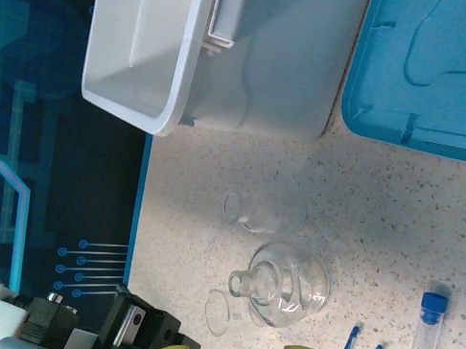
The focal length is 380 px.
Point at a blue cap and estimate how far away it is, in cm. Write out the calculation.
Pixel: (434, 304)
Edge pixels: (428, 323), (437, 294)
Size in the image = sqrt((437 - 428)^2 + (323 - 294)^2) = 30 px
Physical size: about 2.1 cm
Depth = focal length * physical size / size in the image = 380 * 2.1 / 30 = 26.6 cm
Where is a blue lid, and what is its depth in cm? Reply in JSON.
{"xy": [441, 81], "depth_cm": 27.0}
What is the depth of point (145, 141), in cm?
78.2
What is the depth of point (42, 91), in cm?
67.7
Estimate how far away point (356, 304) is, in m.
0.322
